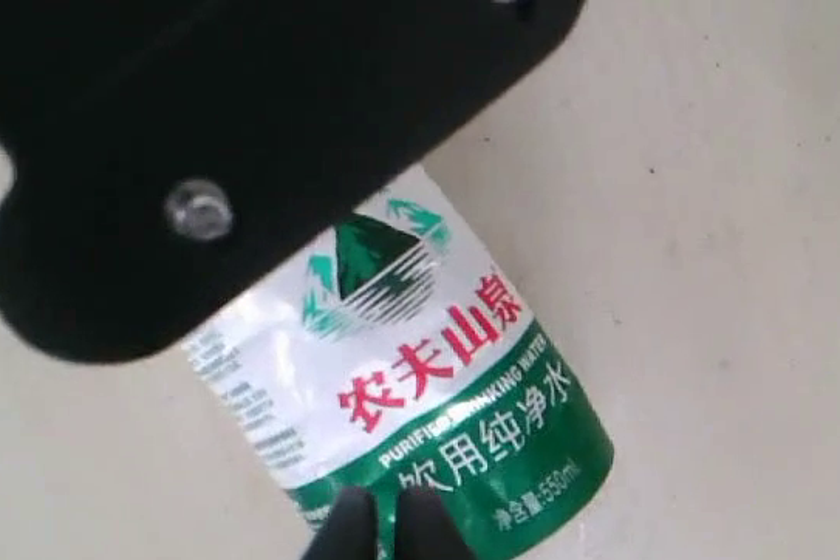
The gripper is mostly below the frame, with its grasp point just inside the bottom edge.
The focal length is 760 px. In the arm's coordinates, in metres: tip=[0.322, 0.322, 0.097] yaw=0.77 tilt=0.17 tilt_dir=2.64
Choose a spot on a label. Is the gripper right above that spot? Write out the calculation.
Label: pixel (385, 364)
Going straight down, the gripper lands at: (393, 438)
Gap right in the picture ≈ -0.002 m
Gap up in the picture ≈ 0.016 m
Picture right, in the arm's axes = (cos(yaw), sin(yaw)) = (cos(0.77), sin(0.77)) = (0.718, 0.696)
Picture up, in the arm's axes = (-sin(yaw), cos(yaw)) = (-0.696, 0.718)
Move = gap right * picture right + gap up * picture up = -0.002 * (0.718, 0.696) + 0.016 * (-0.696, 0.718) = (-0.013, 0.010) m
Goal = tip + move = (0.322, 0.322) + (-0.013, 0.010) = (0.309, 0.332) m
Distance to move = sqrt((-0.013)^2 + 0.010^2) = 0.016 m
Lined up (within 0.02 m)? 0.016 < 0.02, so yes
